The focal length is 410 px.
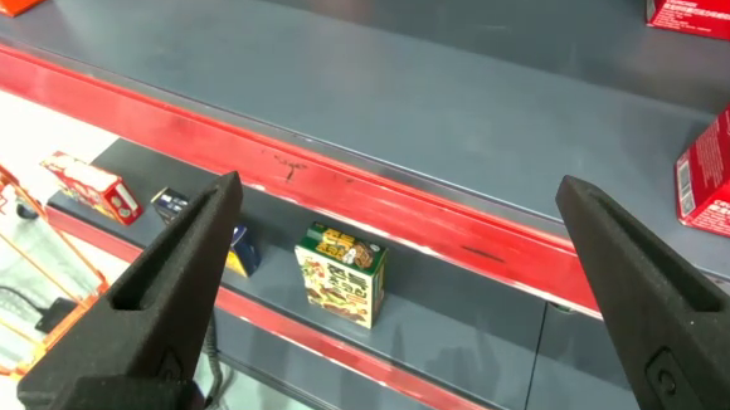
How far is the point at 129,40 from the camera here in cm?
33.2

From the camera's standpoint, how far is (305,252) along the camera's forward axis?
20.59 inches

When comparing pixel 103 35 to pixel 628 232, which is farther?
pixel 103 35

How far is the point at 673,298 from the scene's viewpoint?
79mm

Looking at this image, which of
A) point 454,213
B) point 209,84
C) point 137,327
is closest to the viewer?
point 137,327

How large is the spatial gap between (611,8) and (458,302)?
1.448 ft

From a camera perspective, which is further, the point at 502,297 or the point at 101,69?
the point at 502,297

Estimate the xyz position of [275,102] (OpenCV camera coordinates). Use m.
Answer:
(-0.064, -0.073, 0.295)

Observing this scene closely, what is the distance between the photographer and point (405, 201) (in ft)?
0.84

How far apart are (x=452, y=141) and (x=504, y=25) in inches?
5.90

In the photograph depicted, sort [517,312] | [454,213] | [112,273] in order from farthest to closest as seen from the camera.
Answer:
1. [112,273]
2. [517,312]
3. [454,213]

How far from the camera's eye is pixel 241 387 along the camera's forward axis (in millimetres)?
1043

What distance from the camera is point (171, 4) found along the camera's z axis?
0.37 metres

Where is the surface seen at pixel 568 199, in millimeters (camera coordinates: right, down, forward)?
(58, -2, 117)

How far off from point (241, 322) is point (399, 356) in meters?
0.60

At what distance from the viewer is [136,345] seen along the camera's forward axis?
70 mm

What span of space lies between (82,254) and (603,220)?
1.46 m

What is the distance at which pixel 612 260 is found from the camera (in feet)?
0.32

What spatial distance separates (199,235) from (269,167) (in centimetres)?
19.6

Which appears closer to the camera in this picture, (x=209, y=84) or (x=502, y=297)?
(x=209, y=84)

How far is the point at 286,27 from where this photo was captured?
1.148 feet

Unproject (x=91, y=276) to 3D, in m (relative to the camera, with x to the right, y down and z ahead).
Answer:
(-0.850, 0.221, 1.300)

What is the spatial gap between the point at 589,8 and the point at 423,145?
238 millimetres
